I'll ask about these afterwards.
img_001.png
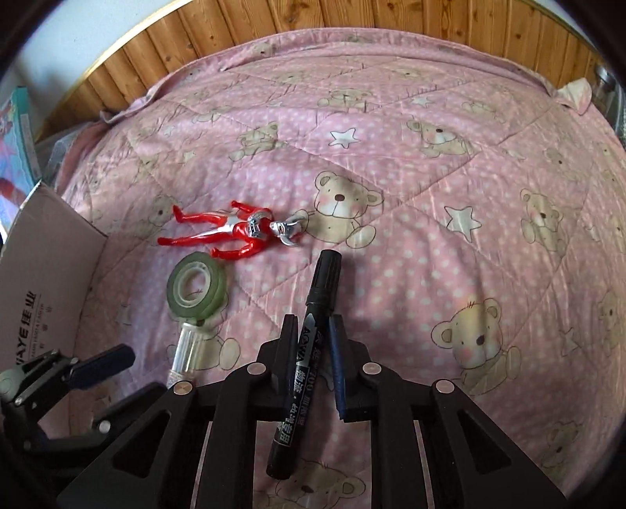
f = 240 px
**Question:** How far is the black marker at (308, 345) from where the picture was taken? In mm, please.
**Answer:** 114 mm

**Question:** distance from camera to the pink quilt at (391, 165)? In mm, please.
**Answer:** 174 mm

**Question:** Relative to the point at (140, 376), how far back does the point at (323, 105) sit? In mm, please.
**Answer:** 99 mm

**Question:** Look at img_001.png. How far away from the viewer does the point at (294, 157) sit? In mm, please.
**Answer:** 196 mm

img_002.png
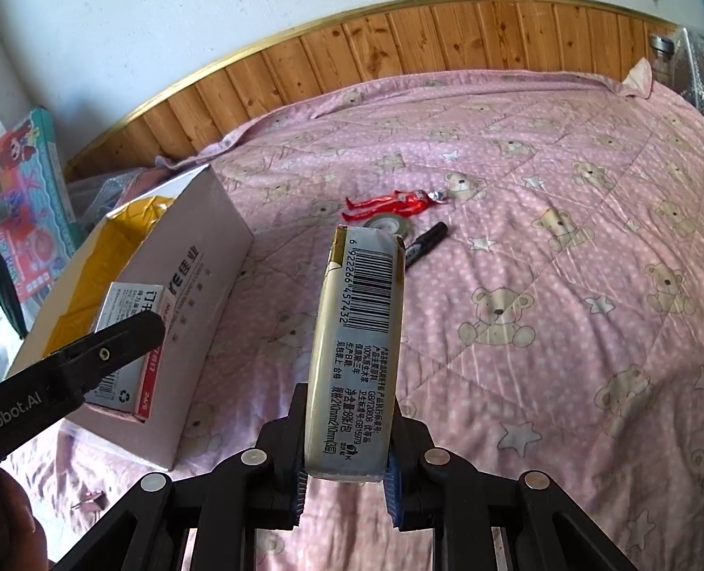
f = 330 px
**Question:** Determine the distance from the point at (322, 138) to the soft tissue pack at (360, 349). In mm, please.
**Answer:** 587 mm

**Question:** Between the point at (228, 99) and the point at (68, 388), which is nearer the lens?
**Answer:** the point at (68, 388)

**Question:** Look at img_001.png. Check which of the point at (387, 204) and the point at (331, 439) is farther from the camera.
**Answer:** the point at (387, 204)

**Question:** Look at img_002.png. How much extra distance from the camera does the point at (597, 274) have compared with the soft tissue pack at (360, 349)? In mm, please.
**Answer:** 151 mm

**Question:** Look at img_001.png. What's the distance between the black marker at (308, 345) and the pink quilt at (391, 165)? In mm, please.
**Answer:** 147 mm

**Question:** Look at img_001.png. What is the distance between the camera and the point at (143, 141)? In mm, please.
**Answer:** 298 mm

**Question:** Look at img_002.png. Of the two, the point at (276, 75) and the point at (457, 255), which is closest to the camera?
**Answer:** the point at (457, 255)

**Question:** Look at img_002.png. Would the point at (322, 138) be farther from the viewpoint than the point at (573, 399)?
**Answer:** yes

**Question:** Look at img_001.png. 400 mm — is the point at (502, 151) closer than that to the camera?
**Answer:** yes

